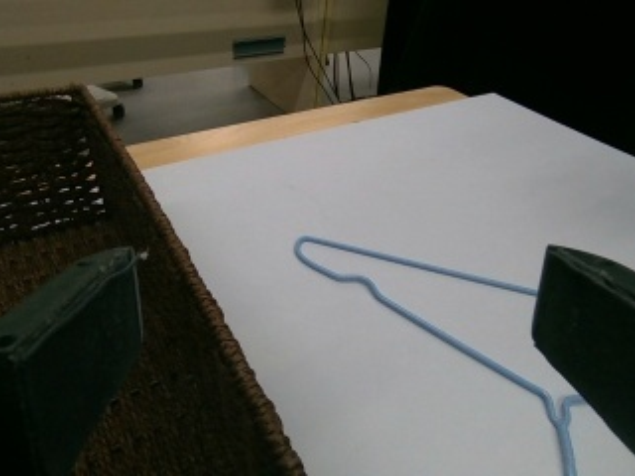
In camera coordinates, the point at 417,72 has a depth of 1.43 metres.
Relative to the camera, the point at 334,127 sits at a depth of 0.56 metres.
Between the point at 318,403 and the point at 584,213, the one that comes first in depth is the point at 318,403.
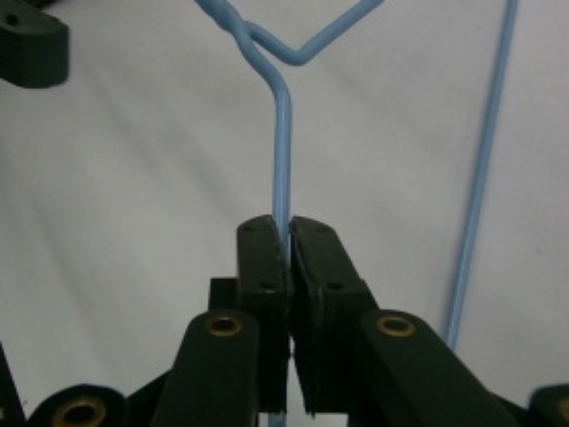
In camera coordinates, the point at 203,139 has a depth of 0.21 metres.
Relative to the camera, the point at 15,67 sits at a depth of 0.10 metres.
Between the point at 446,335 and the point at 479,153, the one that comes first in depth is the point at 446,335.
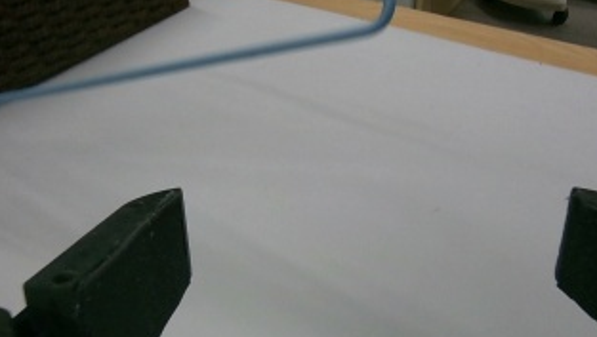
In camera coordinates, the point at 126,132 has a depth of 0.37 metres.
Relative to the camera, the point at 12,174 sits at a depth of 0.34 metres.
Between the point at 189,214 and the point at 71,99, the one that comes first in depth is the point at 189,214.
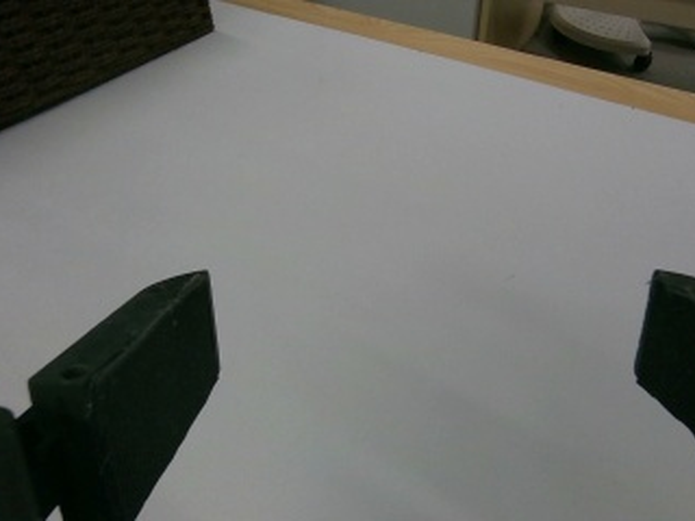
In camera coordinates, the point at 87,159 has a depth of 0.36 metres.
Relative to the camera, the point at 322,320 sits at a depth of 0.25 metres.
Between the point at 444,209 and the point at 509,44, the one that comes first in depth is the point at 444,209.
